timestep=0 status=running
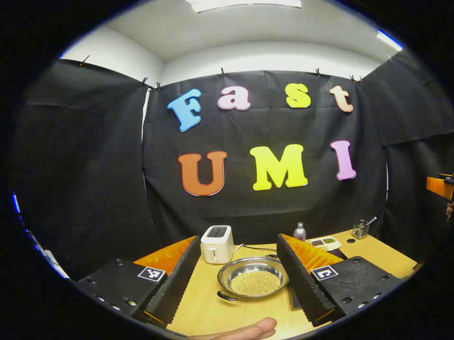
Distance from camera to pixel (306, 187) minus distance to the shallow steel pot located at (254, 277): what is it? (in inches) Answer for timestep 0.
15.9
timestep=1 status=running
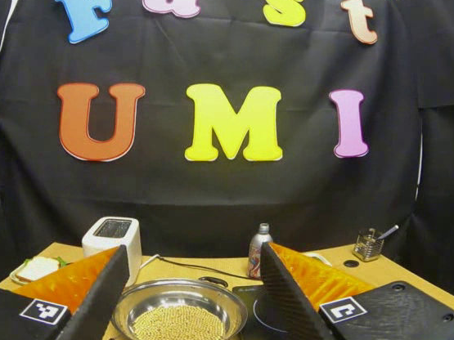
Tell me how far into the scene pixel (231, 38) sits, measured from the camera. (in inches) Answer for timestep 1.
34.2
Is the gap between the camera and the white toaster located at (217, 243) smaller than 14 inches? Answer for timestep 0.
nope
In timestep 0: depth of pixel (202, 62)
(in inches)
57.0
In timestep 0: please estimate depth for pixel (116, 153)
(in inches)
29.7
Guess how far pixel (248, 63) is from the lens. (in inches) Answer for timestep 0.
40.0
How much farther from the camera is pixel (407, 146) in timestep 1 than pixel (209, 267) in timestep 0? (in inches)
14.8
